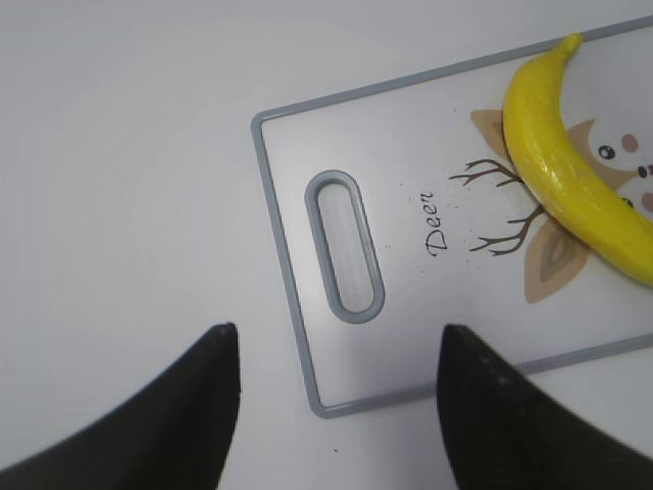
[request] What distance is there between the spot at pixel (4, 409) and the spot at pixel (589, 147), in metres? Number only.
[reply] 0.460
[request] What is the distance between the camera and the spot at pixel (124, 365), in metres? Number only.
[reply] 0.365
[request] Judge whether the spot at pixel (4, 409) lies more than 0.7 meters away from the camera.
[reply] No
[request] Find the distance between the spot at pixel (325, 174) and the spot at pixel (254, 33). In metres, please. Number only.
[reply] 0.127
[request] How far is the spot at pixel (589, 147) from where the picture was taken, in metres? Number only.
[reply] 0.355
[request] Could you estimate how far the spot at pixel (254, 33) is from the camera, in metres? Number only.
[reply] 0.390
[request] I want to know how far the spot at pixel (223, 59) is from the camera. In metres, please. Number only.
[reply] 0.389
